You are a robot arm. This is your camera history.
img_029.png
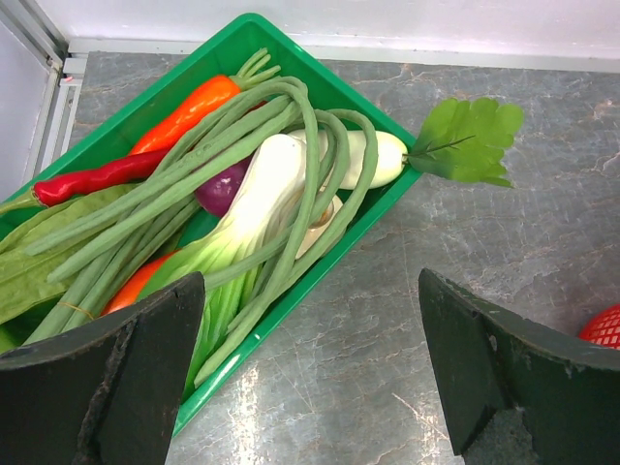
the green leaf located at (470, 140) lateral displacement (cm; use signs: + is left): -12.6
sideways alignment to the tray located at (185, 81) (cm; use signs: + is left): 12.5
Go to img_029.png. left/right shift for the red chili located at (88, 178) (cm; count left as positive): 19.6
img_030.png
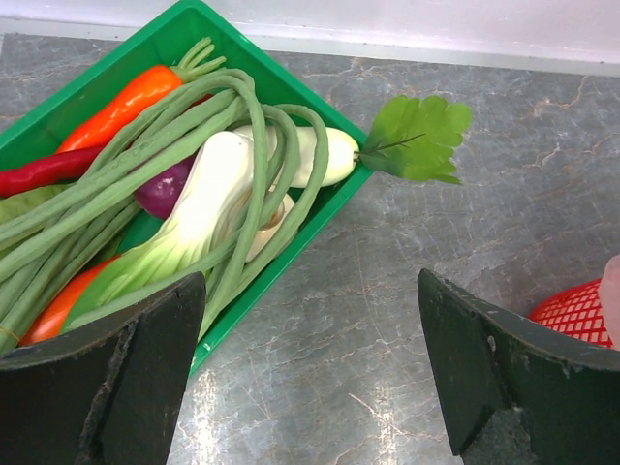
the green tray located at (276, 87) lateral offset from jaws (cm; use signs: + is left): 3.4
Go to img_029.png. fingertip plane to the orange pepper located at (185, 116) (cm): 25.2
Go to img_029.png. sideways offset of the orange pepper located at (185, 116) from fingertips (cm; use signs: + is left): 12.6
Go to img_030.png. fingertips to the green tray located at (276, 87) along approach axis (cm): 26.1
